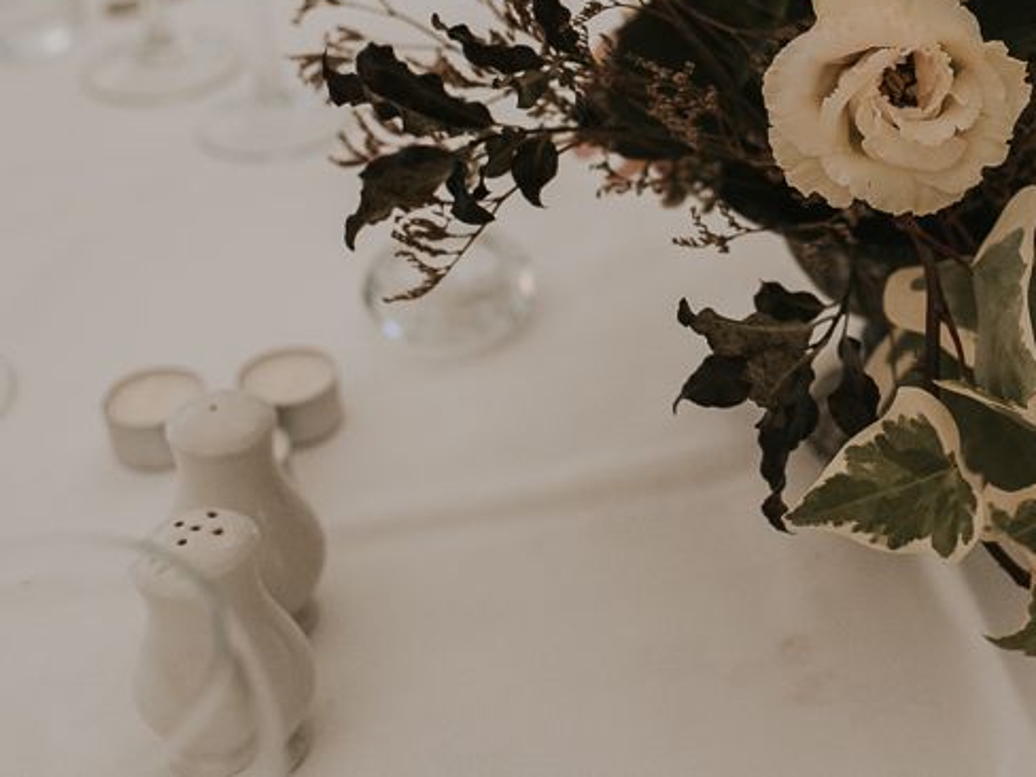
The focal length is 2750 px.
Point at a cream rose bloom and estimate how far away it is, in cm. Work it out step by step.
Pixel: (890, 96)
Edge pixels: (763, 81), (1022, 109)
Size in pixels = √((1022 - 763)² + (109 - 81)²) = 261 px
Real size ≈ 7.2 cm
Distance from the camera = focal length × real size / size in pixels = 2750 × 7.2 / 261 = 75.9 cm
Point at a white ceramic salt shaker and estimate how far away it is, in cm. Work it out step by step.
Pixel: (249, 489)
Edge pixels: (196, 400), (311, 618)
Size in pixels = √((311 - 196)² + (618 - 400)²) = 246 px
Real size ≈ 7.6 cm
Distance from the camera = focal length × real size / size in pixels = 2750 × 7.6 / 246 = 85.0 cm
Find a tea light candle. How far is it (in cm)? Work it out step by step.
Pixel: (147, 415)
Edge pixels: (124, 463), (170, 368)
Size in pixels = √((170 - 124)² + (463 - 368)²) = 106 px
Real size ≈ 3.7 cm
Distance from the camera = focal length × real size / size in pixels = 2750 × 3.7 / 106 = 96.0 cm
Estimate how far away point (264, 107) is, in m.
1.186
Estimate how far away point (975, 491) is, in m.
0.805
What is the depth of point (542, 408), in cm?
97.8
